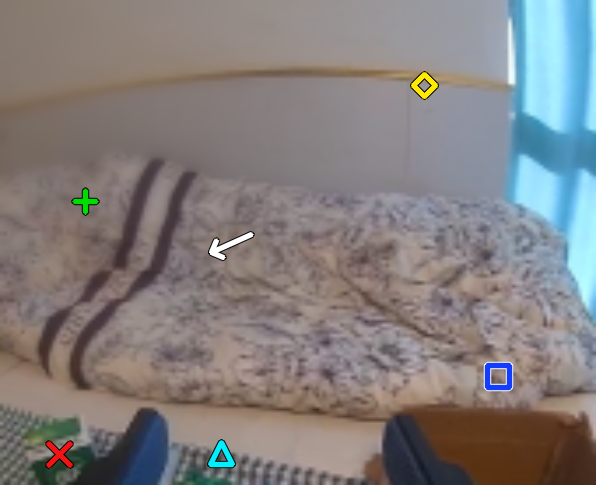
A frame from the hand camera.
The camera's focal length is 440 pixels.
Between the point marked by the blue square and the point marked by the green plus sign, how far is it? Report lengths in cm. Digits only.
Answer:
99.1
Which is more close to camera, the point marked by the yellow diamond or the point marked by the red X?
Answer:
point marked by the red X
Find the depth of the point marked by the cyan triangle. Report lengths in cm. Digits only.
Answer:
56.3
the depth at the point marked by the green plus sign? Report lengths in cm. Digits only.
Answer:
103.0
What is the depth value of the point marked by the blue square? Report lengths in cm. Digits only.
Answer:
59.7
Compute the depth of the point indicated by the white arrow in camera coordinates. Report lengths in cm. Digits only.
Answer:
107.1
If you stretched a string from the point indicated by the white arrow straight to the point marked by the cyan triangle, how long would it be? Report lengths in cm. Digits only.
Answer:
58.3
